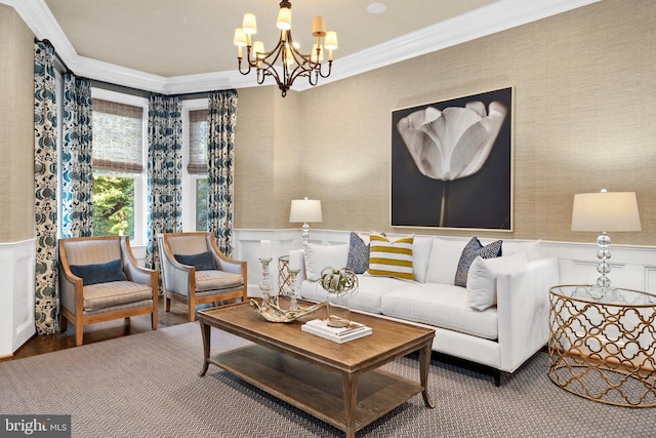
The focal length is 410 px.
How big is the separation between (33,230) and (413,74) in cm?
409

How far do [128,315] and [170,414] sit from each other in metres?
1.74

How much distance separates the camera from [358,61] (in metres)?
4.89

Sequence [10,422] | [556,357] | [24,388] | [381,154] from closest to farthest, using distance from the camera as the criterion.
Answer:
[10,422] → [24,388] → [556,357] → [381,154]

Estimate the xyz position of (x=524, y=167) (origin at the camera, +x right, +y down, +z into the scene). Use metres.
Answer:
(1.76, -0.46, 3.70)

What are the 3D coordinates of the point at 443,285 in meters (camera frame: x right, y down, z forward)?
(1.03, 0.59, 3.66)

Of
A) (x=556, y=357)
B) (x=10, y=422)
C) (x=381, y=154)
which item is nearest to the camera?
(x=10, y=422)

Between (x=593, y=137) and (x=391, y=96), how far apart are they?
211 centimetres

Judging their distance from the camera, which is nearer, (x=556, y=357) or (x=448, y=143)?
(x=556, y=357)

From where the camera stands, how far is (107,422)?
2.35 m

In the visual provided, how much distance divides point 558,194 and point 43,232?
4676 mm

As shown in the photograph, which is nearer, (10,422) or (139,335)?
(10,422)

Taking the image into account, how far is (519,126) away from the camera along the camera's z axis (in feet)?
12.3

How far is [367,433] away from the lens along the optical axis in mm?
2236

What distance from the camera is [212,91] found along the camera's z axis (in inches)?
221

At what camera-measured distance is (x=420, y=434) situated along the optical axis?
2.22 meters

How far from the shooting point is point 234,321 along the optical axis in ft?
9.00

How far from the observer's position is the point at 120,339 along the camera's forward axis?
3832 mm

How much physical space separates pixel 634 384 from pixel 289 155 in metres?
4.32

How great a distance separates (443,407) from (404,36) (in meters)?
3.58

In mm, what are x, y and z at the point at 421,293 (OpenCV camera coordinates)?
(767, 612, 3365)

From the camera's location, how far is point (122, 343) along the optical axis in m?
3.71
